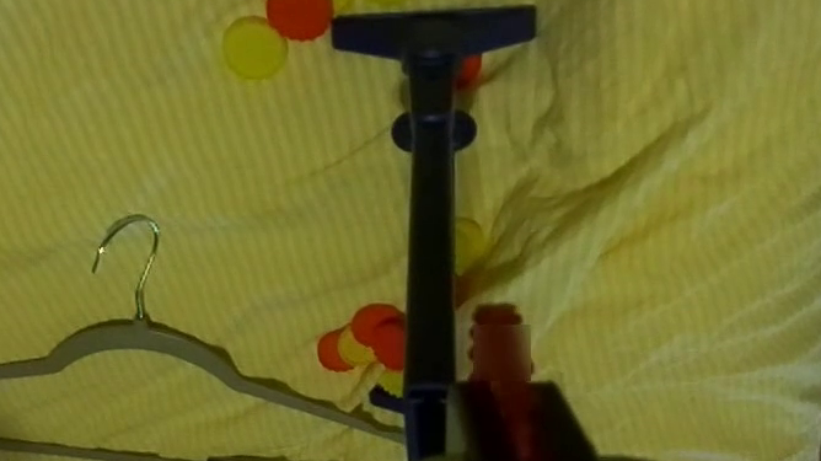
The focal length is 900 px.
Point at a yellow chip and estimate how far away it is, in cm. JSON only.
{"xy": [253, 44], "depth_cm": 44.4}
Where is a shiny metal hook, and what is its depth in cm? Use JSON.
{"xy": [123, 223], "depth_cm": 51.1}
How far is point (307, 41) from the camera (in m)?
0.441
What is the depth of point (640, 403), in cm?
60.5
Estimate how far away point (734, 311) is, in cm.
55.4
